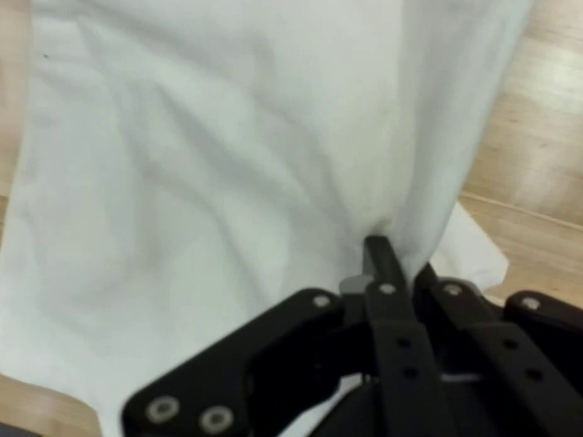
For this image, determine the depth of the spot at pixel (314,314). About 11.2 cm from the camera.
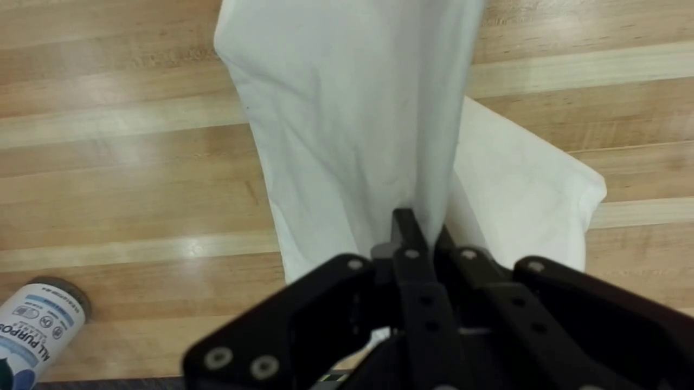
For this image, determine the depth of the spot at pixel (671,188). About 34.7 cm from the camera.
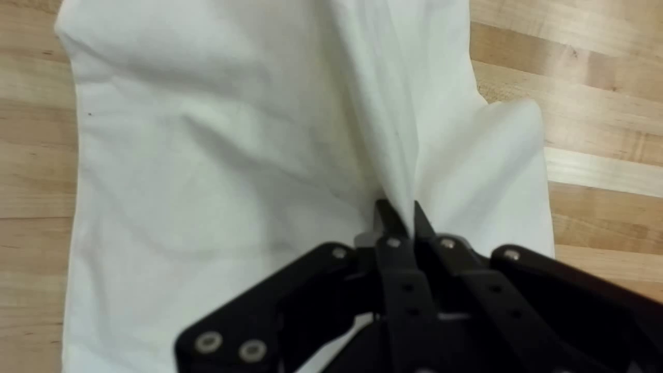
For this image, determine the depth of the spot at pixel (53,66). About 22.7 cm from the camera.
